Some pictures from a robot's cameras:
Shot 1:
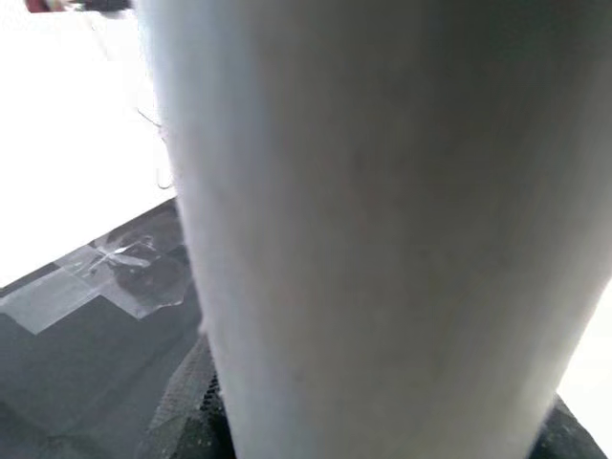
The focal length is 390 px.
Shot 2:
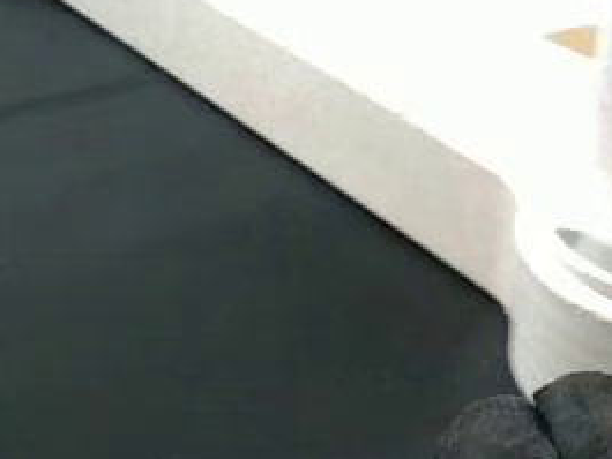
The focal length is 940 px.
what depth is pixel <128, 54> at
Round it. Approximately 31 centimeters.
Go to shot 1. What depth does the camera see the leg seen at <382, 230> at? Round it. Approximately 4 centimeters.
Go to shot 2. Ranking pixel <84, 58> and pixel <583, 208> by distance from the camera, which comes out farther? Pixel <84, 58>.
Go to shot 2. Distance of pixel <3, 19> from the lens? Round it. Approximately 33 centimeters.
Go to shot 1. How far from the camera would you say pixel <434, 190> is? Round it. Approximately 4 centimeters.
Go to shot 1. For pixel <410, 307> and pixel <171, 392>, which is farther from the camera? Pixel <171, 392>.
